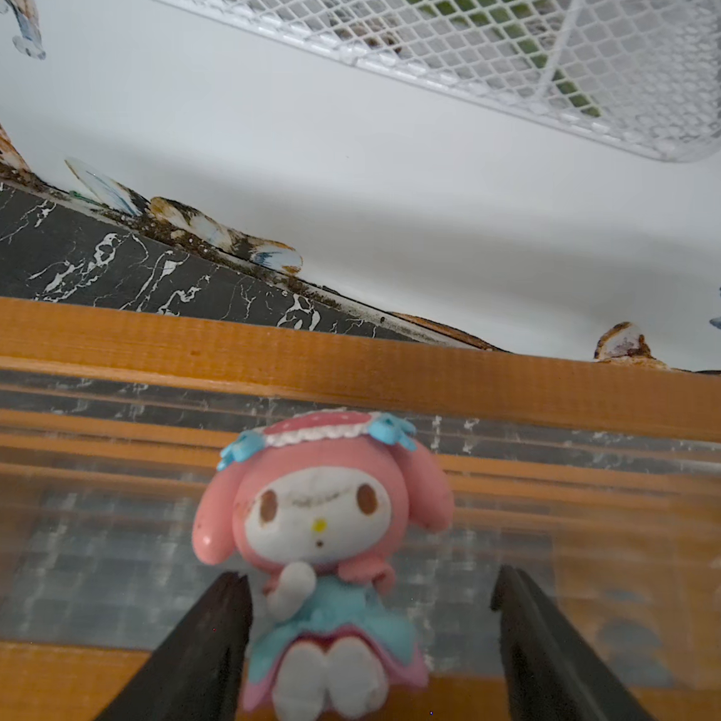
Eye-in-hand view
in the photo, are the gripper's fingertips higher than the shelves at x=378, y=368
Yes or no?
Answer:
no
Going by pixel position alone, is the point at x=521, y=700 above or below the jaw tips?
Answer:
below
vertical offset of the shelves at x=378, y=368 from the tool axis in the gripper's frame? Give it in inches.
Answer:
0.9 in up
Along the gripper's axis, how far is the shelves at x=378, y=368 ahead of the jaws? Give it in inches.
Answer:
2.2 in
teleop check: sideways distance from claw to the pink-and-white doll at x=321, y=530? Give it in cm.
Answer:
1.1 cm to the left
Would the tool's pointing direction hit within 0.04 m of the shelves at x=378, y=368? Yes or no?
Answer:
yes
